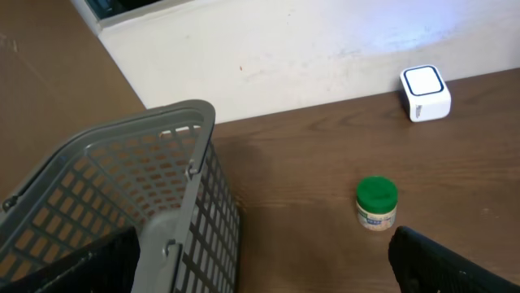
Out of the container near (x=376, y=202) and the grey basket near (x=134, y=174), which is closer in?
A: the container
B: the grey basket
A
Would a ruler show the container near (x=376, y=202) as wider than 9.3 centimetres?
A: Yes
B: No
B
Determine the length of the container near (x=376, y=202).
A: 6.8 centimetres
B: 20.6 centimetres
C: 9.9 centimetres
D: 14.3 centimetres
C
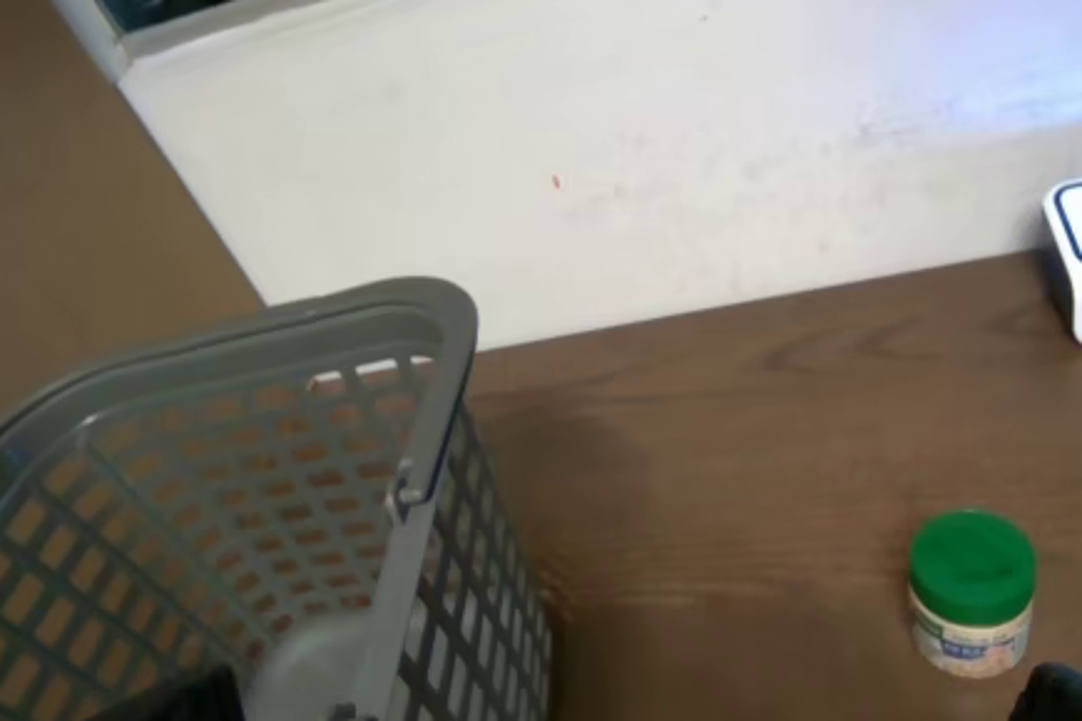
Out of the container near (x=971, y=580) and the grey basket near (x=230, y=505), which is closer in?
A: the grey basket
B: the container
B
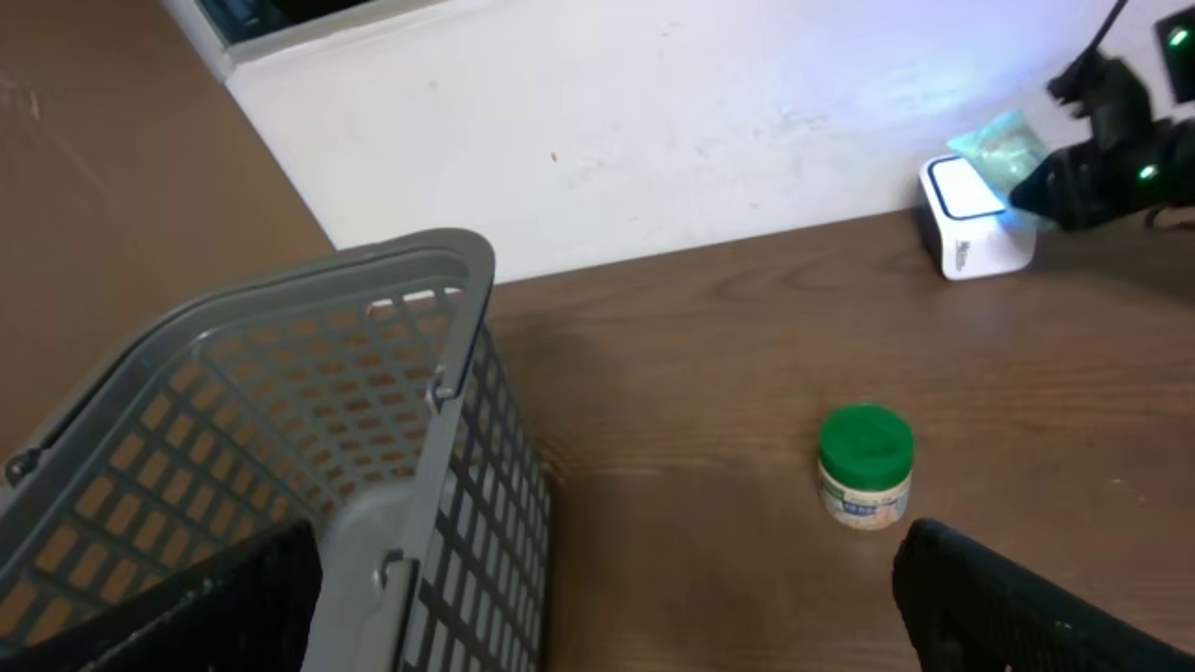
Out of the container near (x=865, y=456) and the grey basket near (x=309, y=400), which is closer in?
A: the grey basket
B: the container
B
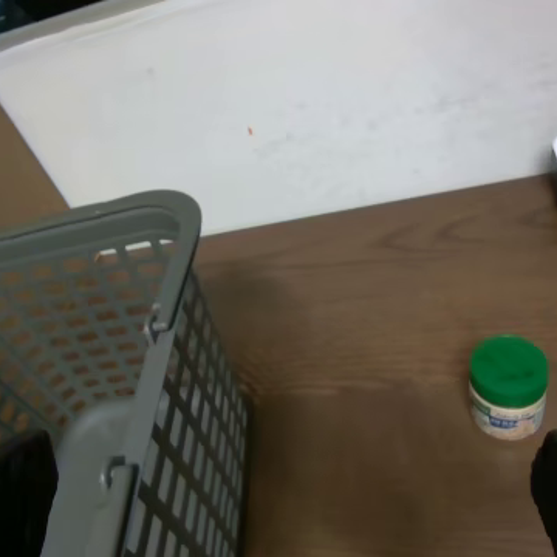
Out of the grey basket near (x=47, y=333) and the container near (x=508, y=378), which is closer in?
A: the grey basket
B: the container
B
